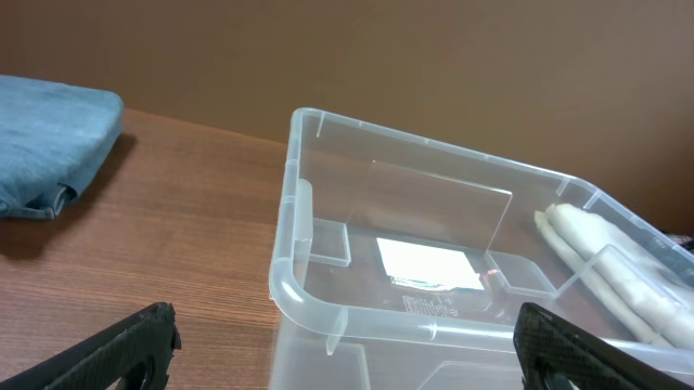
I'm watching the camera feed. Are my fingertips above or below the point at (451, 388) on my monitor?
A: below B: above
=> B: above
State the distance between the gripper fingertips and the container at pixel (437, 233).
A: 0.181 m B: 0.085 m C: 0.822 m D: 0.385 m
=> D: 0.385 m
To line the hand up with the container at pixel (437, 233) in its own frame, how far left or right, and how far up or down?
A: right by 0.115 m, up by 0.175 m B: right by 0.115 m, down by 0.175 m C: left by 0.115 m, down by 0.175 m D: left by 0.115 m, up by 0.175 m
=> B: right by 0.115 m, down by 0.175 m
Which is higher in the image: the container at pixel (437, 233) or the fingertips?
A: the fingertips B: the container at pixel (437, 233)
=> B: the container at pixel (437, 233)
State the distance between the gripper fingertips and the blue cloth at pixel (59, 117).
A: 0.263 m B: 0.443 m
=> B: 0.443 m
